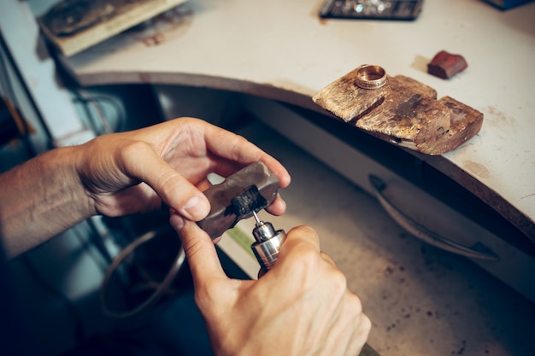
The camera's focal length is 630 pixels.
**Question:** Say how far the worn wooden block seen at (x=402, y=113) is from the surface at (x=463, y=286). Use centimetres. Roughly is fine.
**Answer:** 18

**Question:** need distance the surface at (x=16, y=47) to the red object seen at (x=446, y=65)
Use centimetres. Roughly is fine.
**Answer:** 48

**Question:** distance camera the worn wooden block
Use centimetres. Roughly is fine.
**Answer:** 51

**Question:** Give me the range from the camera to the red object. Use centimetres. Roughly is fine.
**Answer:** 57

**Question:** Given the surface at (x=63, y=113) and the surface at (x=463, y=286), return the one farther from the camera.
**Answer:** surface at (x=63, y=113)

